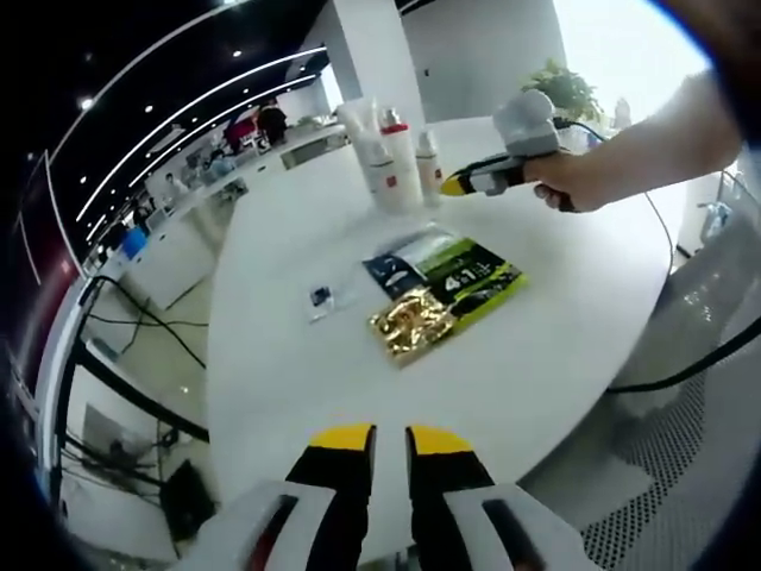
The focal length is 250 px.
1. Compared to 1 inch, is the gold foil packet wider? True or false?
true
